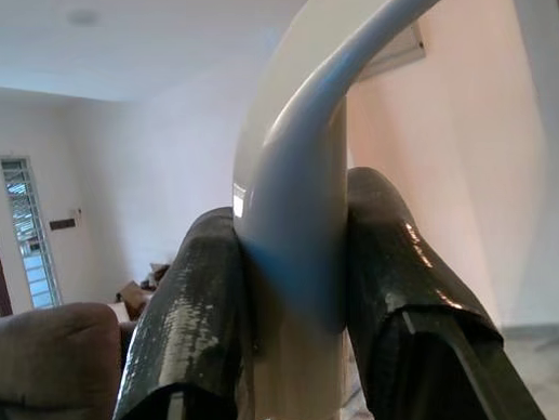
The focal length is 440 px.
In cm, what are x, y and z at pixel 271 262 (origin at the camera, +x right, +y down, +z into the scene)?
(-0.1, 0.9, 7.5)

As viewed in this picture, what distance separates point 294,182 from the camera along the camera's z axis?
0.069 meters

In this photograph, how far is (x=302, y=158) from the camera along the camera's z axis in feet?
0.224

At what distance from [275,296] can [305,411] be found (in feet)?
0.115

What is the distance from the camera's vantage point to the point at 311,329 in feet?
0.272

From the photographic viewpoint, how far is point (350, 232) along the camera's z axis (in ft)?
0.247

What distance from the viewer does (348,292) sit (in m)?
0.078

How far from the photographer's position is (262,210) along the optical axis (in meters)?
0.072

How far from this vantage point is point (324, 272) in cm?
7.6

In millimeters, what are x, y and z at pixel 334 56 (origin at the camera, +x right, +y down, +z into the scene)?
(8, -21, 61)

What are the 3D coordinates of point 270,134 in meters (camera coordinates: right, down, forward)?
(-0.001, -0.011, 0.066)

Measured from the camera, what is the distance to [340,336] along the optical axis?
87 millimetres

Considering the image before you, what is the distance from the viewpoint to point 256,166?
6.9 cm
